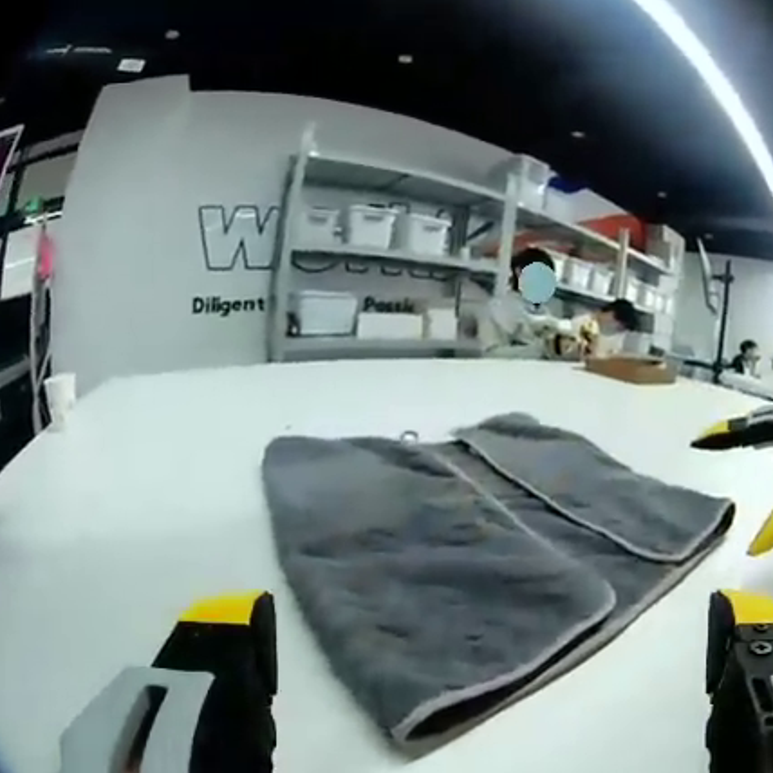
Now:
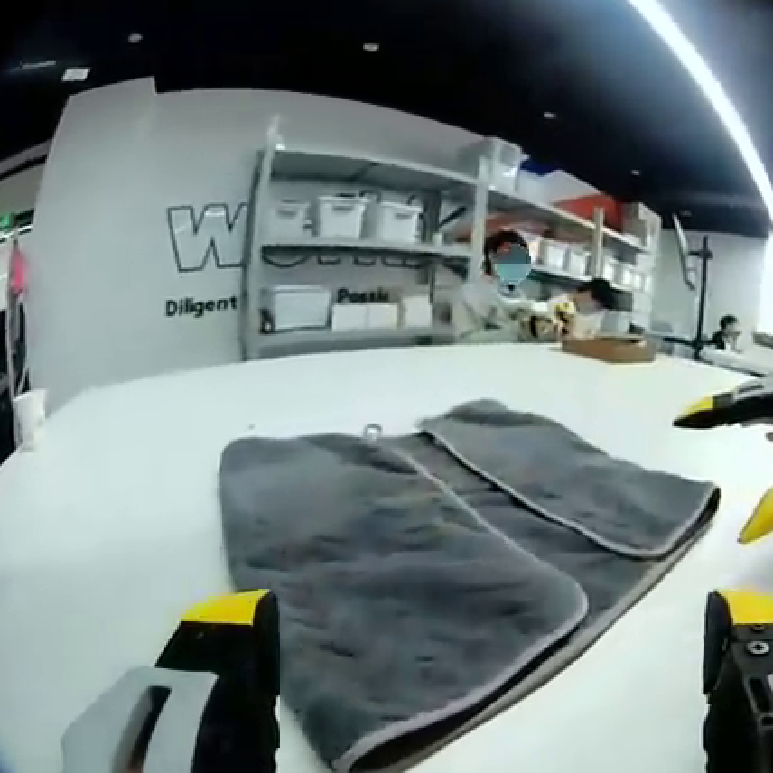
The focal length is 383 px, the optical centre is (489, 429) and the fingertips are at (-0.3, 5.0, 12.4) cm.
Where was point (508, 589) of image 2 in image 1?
[546, 582]
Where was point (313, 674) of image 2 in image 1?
[370, 652]
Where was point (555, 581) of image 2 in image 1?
[586, 577]
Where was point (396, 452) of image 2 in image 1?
[436, 457]
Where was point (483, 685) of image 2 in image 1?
[528, 662]
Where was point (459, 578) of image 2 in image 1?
[503, 570]
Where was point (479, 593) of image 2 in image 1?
[520, 584]
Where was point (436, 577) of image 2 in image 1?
[481, 568]
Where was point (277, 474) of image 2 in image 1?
[323, 471]
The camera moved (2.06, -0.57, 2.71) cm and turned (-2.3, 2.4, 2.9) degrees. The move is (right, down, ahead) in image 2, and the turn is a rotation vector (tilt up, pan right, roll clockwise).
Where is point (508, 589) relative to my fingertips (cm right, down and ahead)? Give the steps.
Same point in image 1: (546, 582)
Lens distortion: too large to triangulate
Depth by eye ≈ 20.1 cm
Right of the camera ≈ 1.1 cm
Down from the camera ≈ 9.0 cm
Offset = (right, down, depth) − fingertips = (1.1, 9.0, 20.1) − (-0.3, 5.0, 12.4) = (1.4, 4.0, 7.7) cm
Would the fingertips close on that exact spot? no
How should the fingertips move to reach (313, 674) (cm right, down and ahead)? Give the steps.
Same point in image 1: (370, 652)
Lens distortion: too large to triangulate
Depth by eye ≈ 13.9 cm
Right of the camera ≈ -8.3 cm
Down from the camera ≈ 11.6 cm
Offset = (right, down, depth) − fingertips = (-8.3, 11.6, 13.9) − (-0.3, 5.0, 12.4) = (-8.0, 6.6, 1.5) cm
Would the fingertips close on that exact spot? no
